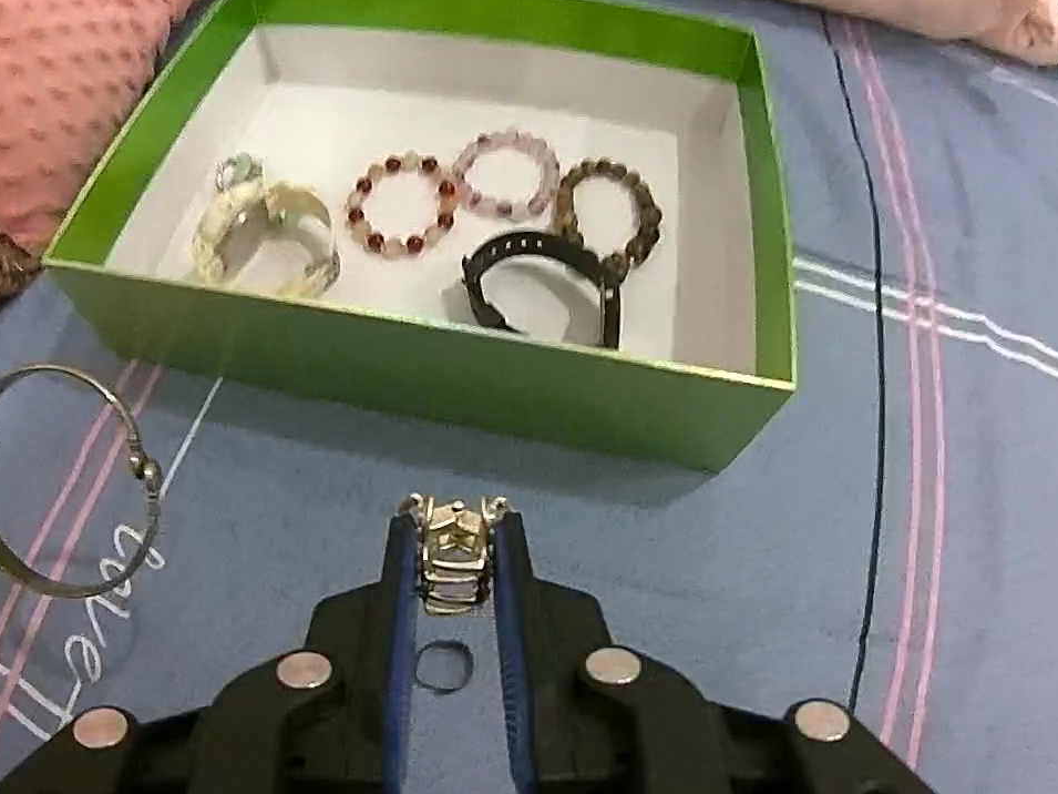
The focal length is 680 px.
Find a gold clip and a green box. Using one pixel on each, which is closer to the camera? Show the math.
Gold clip: at (455, 530), depth ≈ 12.1 cm
Green box: at (301, 64), depth ≈ 36.5 cm
Compare the depths: 12.1 < 36.5
Answer: gold clip
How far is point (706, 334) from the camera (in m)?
0.284
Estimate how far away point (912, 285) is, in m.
0.303
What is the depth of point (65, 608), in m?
0.233
